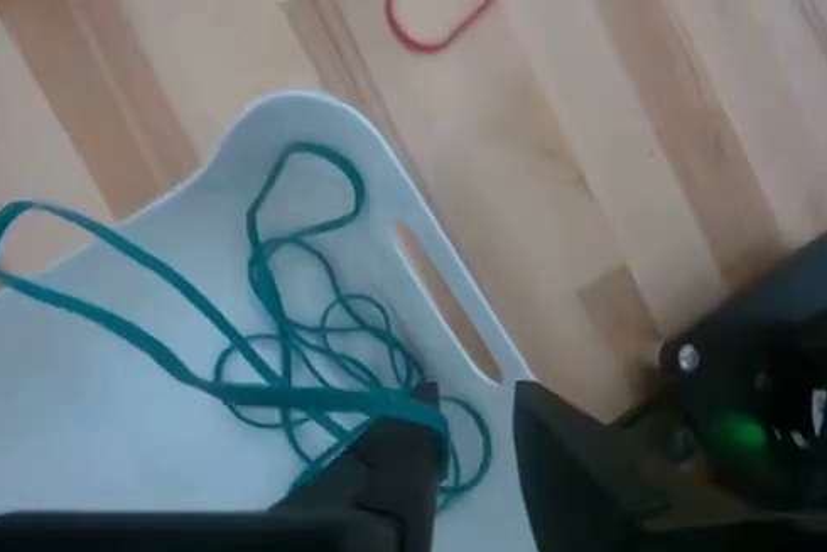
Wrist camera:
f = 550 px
Vertically, in the gripper's view, how far is the shallow white plastic bin seen at (x=39, y=421) from the jaws' center line? -> In the tool frame, the shallow white plastic bin seen at (x=39, y=421)'s up/down displacement from the approach line is 4.4 centimetres down.
what's the side-to-side gap from the fingers to the shallow white plastic bin seen at (x=39, y=421) -> Laterally, the shallow white plastic bin seen at (x=39, y=421) lies away from the gripper tips by 14.1 centimetres to the left.
How far forward of the tool tip is the shallow white plastic bin seen at (x=39, y=421), along the tool axis? -> The fingertips would come level with the shallow white plastic bin seen at (x=39, y=421) after a forward move of 6.2 centimetres.
